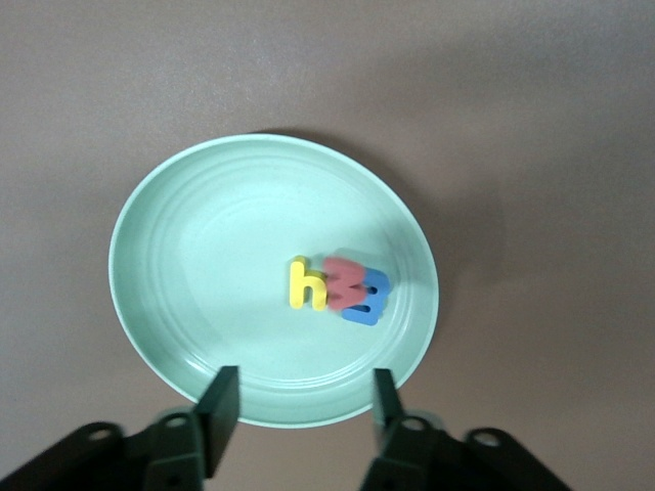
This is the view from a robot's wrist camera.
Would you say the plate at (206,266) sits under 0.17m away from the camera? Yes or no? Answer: No
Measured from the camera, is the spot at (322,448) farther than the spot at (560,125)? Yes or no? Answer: Yes
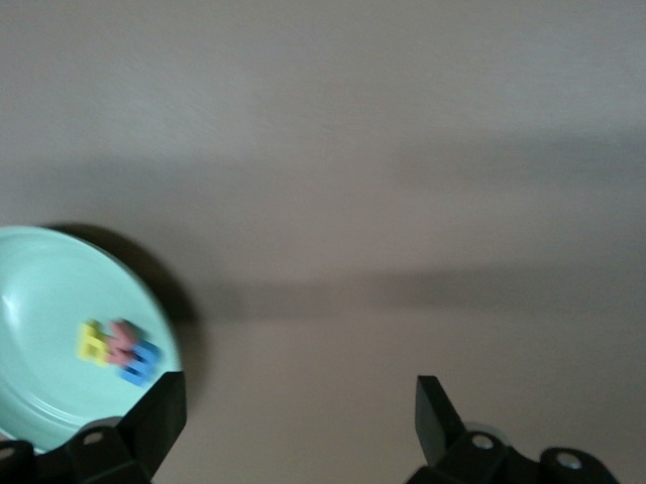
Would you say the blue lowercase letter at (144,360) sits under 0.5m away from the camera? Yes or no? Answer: Yes
